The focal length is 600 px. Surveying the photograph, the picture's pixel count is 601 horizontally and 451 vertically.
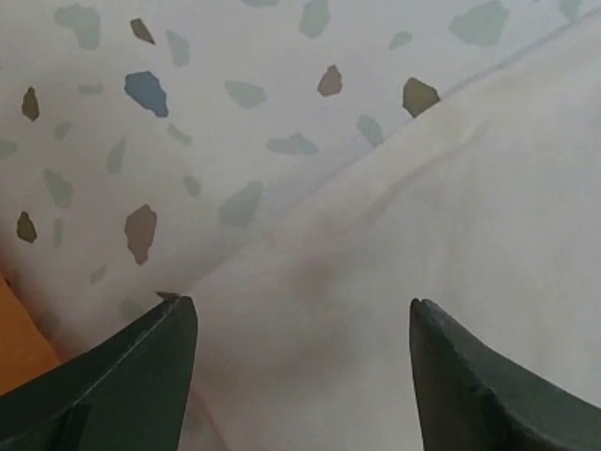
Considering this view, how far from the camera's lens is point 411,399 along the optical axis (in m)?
0.215

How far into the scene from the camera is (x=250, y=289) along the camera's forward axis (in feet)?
0.739

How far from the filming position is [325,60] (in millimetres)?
213

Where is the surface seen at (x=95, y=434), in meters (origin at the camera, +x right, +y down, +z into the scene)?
(-0.029, 0.029, 0.086)

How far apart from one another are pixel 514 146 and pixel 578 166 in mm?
22

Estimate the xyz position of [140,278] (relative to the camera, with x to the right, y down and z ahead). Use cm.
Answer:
(-6.2, 2.0, 23.5)

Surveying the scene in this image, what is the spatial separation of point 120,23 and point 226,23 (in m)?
0.042

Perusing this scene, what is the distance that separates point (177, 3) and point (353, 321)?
135mm

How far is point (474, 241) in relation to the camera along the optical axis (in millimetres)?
206

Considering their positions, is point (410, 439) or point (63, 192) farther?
point (63, 192)

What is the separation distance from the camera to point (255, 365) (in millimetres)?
227

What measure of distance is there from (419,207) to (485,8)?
2.84 inches

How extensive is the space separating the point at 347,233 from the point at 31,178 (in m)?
0.128

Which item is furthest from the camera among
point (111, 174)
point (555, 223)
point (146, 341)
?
point (111, 174)

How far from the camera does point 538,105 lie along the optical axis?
19.8 centimetres

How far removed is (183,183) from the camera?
0.748ft

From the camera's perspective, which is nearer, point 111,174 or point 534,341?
point 534,341

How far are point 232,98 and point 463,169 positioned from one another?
8.8 centimetres

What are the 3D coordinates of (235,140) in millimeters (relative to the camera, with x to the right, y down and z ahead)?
(-24, -32, 222)

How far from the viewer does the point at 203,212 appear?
227 millimetres

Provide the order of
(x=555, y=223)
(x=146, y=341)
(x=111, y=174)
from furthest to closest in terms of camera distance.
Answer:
(x=111, y=174), (x=555, y=223), (x=146, y=341)

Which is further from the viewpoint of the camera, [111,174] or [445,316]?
[111,174]

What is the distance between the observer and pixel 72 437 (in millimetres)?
79
